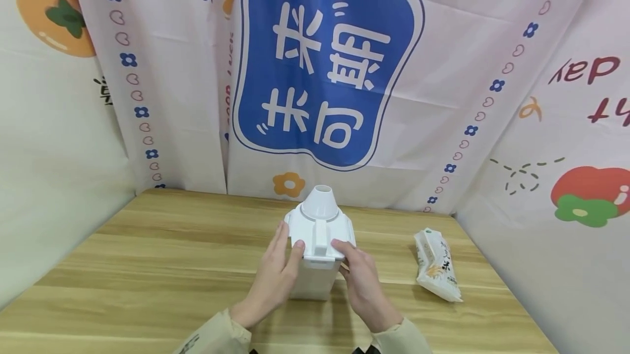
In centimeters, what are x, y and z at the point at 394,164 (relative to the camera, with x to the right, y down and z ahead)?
(21.5, -4.3, 70.8)

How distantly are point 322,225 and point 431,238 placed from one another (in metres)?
0.332

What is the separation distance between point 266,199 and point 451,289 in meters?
0.559

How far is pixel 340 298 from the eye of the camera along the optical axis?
496 mm

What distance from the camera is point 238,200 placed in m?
0.732

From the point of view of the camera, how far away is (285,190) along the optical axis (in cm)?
74.3

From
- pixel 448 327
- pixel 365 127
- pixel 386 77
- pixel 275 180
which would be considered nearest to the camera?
pixel 448 327

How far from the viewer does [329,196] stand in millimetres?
479

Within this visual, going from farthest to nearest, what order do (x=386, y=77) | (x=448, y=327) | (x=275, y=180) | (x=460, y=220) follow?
(x=460, y=220), (x=275, y=180), (x=386, y=77), (x=448, y=327)

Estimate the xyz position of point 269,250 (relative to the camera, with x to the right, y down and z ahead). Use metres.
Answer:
(-0.087, 0.133, 0.387)

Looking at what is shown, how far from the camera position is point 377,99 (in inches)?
23.97

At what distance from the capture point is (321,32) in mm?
486

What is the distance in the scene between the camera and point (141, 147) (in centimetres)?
66.0

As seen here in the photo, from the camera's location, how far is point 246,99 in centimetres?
57.4

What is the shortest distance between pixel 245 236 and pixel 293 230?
0.225 meters

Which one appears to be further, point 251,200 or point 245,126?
point 251,200

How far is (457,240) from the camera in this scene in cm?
70.9

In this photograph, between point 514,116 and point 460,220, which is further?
point 460,220

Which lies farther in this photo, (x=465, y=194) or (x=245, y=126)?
(x=465, y=194)

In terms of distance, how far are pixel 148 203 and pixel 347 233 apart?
567mm

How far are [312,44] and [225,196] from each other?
20.84 inches

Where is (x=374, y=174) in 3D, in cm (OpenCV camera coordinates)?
(16.1, -1.0, 73.6)

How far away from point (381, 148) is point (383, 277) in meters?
0.373
